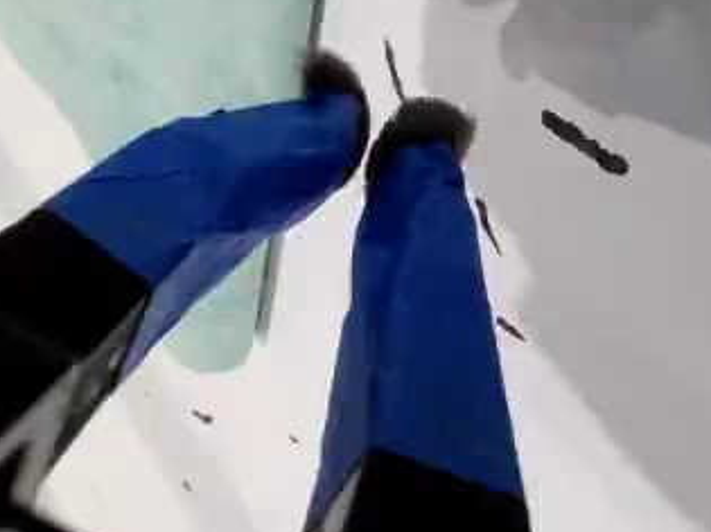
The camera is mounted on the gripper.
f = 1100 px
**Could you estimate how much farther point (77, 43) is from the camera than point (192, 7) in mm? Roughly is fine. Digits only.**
62

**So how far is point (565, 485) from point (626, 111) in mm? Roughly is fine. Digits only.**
79

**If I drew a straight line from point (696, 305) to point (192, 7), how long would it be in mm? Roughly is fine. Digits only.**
127

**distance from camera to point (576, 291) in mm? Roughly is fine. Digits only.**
189

